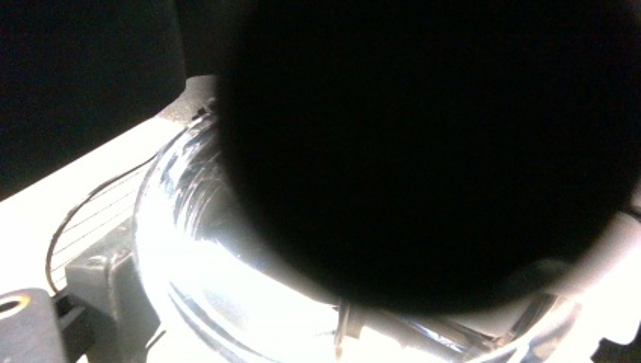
Distance of pixel (53, 206) from the lens, in centimeters? Reply in plain English.
=> Along the camera's viewing axis, pixel (53, 206) is 42.3 cm out.
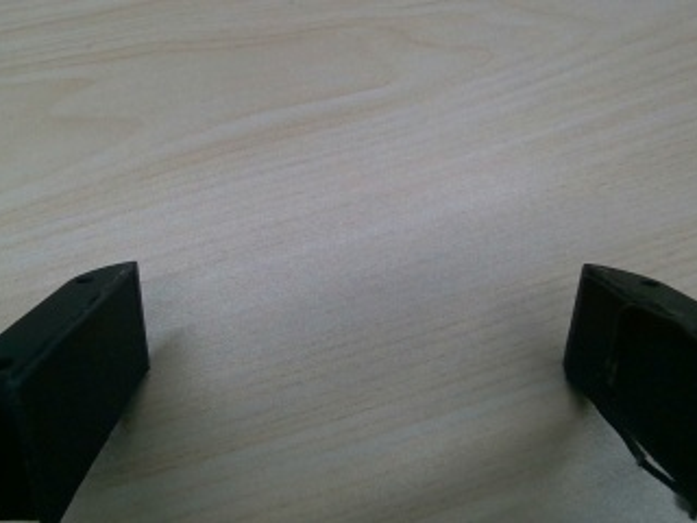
Distance of pixel (390, 160) from the lens, in centimeters? Reply in plain English.
=> Along the camera's viewing axis, pixel (390, 160) is 15.4 cm out.
